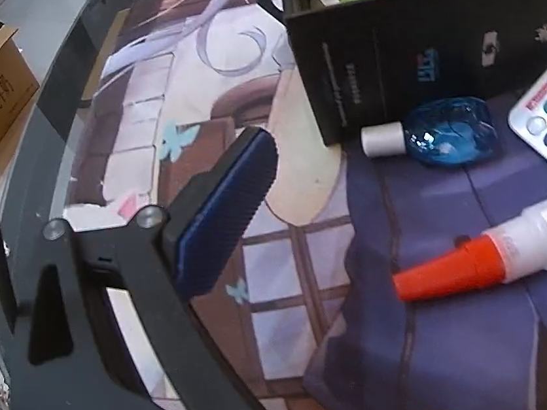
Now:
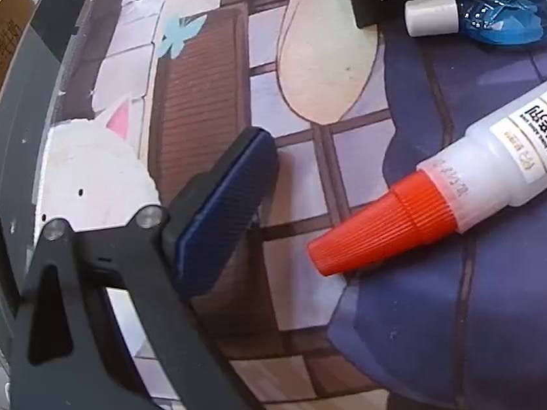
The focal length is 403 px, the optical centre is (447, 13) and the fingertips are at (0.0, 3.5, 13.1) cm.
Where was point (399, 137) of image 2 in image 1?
[358, 238]
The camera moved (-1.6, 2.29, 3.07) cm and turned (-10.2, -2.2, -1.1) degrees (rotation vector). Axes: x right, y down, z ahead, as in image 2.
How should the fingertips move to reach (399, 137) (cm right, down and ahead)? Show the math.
Match in image 1: (358, 238)
Lens distortion: too large to triangulate
Depth ≈ 12.1 cm
Right of the camera ≈ -1.5 cm
Down from the camera ≈ 3.9 cm
Offset = (right, down, depth) - fingertips = (-1.5, 3.9, 12.1) - (0.0, 3.5, 13.1) = (-1.5, 0.4, -1.0) cm
Between the fingers? yes
